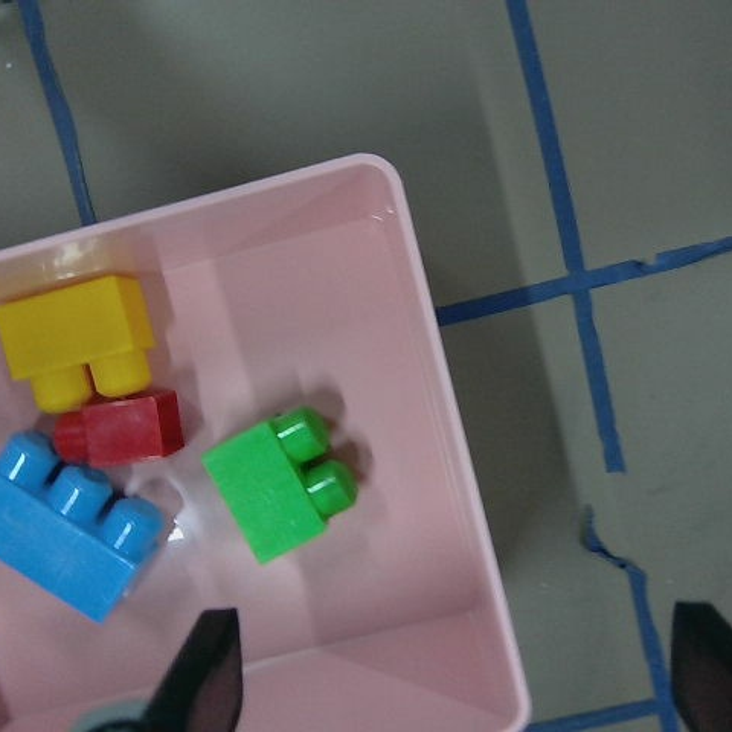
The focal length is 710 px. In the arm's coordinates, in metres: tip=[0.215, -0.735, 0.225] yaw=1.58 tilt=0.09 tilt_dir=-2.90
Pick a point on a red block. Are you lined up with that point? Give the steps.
Red block: at (138, 427)
Spot straight below the gripper: (432, 463)
Error right in the image: about -0.146 m
Error up in the image: about 0.024 m
Image right, in the arm's axes = (cos(yaw), sin(yaw)) = (cos(1.58), sin(1.58)) = (-0.009, 1.000)
Image up, in the arm's axes = (-sin(yaw), cos(yaw)) = (-1.000, -0.009)
Move = error right * image right + error up * image up = -0.146 * (-0.009, 1.000) + 0.024 * (-1.000, -0.009) = (-0.023, -0.146) m
Goal = tip + move = (0.215, -0.735) + (-0.023, -0.146) = (0.192, -0.881) m
Length of the move = sqrt((-0.023)^2 + (-0.146)^2) = 0.148 m
Lined up (within 0.02 m)? 0.148 >= 0.02, so no
